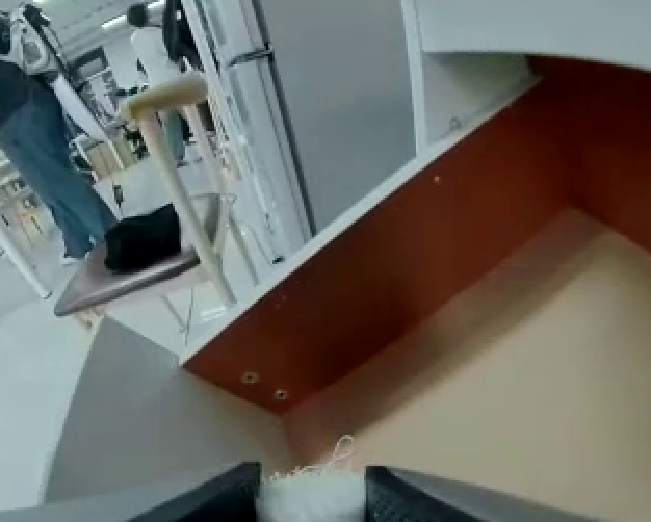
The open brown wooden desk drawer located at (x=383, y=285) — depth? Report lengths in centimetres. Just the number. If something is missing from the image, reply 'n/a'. 19.0
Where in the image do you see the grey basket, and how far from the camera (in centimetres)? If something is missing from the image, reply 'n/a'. n/a
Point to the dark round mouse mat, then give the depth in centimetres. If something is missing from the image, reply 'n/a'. n/a
